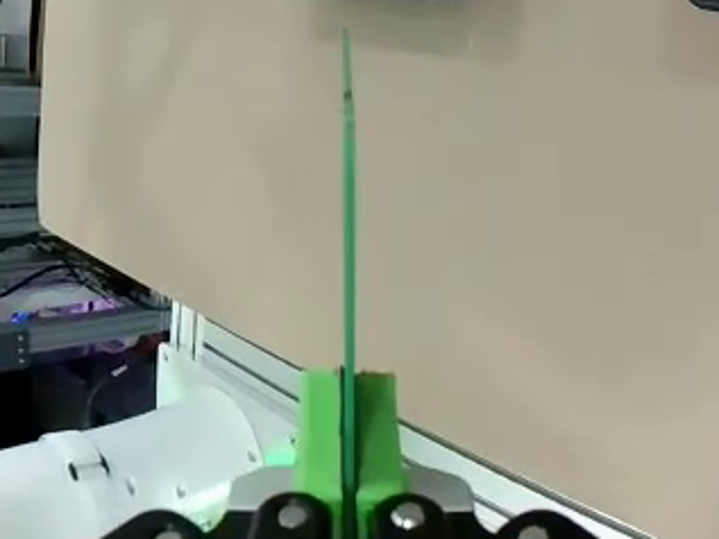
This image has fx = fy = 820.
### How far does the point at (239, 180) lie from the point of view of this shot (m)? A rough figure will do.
About 0.49 m.

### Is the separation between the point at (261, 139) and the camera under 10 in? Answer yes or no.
No.

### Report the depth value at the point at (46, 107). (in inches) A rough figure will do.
Somewhere near 27 in.

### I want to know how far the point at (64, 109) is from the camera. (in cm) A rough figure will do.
Depth: 66 cm.

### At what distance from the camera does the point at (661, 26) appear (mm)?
290 mm or so.

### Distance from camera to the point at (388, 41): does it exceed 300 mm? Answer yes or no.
Yes.

